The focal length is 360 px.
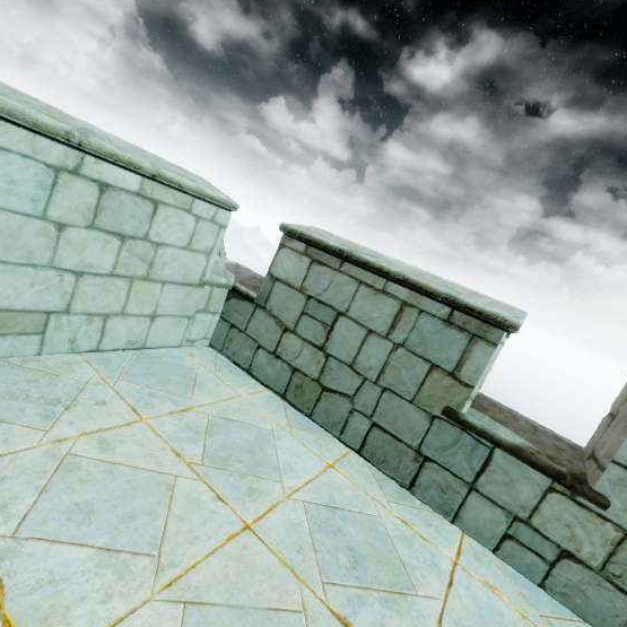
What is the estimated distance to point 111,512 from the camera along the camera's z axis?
1.79 metres

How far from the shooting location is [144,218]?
2936mm

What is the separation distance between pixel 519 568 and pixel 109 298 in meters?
3.80

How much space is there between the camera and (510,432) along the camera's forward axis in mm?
2879

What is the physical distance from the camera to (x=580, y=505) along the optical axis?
2534 mm

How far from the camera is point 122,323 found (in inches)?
127

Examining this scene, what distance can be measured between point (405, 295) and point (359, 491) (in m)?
1.64

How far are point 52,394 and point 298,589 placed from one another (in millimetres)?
1970

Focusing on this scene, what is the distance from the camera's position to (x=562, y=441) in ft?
9.87

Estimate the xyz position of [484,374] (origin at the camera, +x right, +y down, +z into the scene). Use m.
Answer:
(1.34, 0.48, 2.88)

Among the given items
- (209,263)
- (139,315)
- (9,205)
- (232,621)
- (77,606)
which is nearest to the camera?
(77,606)

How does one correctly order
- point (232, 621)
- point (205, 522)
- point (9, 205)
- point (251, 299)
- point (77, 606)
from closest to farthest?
point (77, 606) → point (232, 621) → point (205, 522) → point (9, 205) → point (251, 299)

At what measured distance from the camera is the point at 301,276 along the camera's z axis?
3.68 m

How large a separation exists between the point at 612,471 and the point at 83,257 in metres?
4.01

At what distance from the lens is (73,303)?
9.12 ft

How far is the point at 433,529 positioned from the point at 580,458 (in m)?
1.26

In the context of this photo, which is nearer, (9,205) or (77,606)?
(77,606)

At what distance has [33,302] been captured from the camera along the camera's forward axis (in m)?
2.54

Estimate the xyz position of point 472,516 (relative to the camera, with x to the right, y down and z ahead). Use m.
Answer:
(1.24, 1.58, 2.85)

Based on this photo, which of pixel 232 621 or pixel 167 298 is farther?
pixel 167 298

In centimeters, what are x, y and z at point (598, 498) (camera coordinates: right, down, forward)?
(189, 123, 247)

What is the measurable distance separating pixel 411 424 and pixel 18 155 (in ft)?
11.1

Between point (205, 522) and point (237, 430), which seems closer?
point (205, 522)
